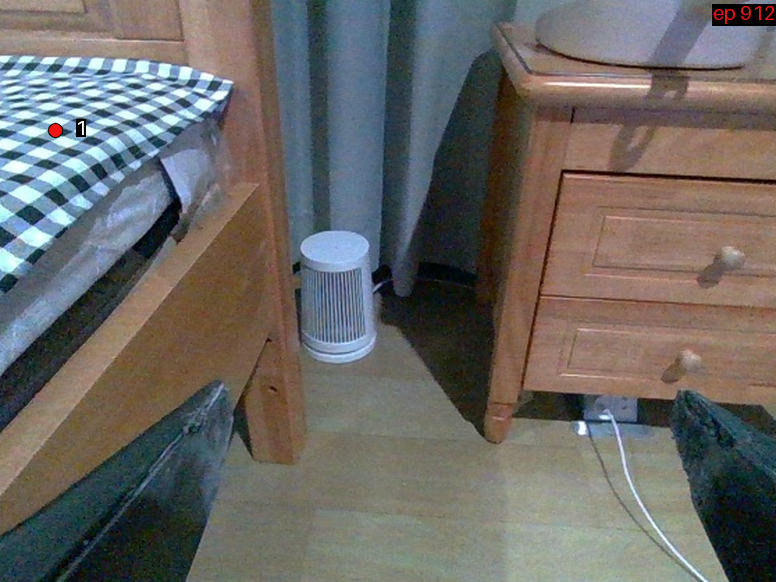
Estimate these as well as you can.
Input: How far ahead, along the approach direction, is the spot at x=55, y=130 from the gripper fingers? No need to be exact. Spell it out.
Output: ten inches
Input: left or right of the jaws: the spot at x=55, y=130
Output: left
